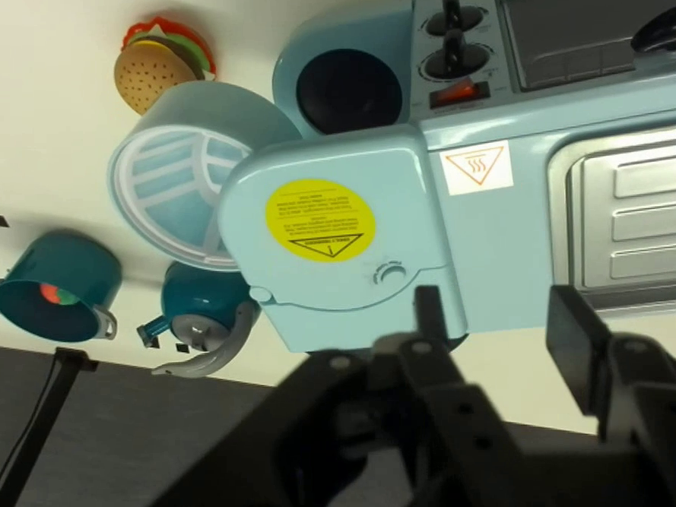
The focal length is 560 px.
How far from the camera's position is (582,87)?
0.258 m

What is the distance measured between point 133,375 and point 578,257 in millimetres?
1346

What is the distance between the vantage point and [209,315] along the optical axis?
0.641 m

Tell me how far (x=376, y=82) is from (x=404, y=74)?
0.024 meters

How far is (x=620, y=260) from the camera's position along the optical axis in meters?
0.326

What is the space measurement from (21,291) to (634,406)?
27.82 inches

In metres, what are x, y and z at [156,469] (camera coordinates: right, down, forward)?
(-0.424, 0.509, 1.361)

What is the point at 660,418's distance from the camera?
9.0cm

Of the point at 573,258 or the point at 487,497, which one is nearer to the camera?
the point at 487,497

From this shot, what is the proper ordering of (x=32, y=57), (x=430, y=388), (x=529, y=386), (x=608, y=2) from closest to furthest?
(x=430, y=388), (x=608, y=2), (x=32, y=57), (x=529, y=386)

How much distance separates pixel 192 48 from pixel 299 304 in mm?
238

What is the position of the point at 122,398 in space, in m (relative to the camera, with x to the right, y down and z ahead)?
(-0.525, 0.357, 1.428)

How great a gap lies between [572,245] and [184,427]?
129.7 centimetres

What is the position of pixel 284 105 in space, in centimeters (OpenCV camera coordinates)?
(-4.4, -12.4, 47.1)

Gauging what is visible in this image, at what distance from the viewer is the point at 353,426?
0.118 m

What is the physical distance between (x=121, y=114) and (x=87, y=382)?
1.067m

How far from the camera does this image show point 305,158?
0.293 m

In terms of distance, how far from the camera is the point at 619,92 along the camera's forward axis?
25.2 cm

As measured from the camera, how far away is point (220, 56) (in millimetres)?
487

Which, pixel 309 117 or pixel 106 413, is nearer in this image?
pixel 309 117

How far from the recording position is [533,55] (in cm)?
28.9

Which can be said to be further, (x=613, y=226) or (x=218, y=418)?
(x=218, y=418)

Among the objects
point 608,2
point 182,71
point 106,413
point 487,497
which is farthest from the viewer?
point 106,413
